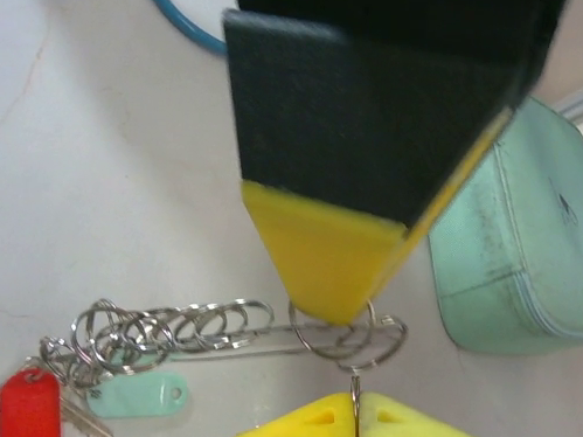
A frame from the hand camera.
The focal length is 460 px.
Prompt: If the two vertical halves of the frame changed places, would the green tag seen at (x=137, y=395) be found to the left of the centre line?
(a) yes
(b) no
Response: b

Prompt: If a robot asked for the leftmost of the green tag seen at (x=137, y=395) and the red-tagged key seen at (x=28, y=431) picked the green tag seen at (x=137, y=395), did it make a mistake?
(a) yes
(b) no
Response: a

